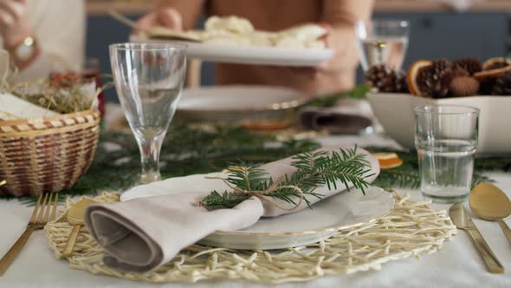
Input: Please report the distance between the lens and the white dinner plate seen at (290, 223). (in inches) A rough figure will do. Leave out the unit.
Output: 35
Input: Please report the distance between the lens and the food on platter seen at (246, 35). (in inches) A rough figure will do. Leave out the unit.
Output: 54
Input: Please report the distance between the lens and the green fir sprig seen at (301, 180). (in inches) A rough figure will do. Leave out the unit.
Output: 37
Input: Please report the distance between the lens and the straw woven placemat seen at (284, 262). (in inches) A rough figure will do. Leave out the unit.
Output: 33
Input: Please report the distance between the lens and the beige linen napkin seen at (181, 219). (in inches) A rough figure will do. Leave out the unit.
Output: 32
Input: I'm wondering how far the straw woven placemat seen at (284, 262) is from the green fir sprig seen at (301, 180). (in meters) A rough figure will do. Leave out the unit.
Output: 0.13
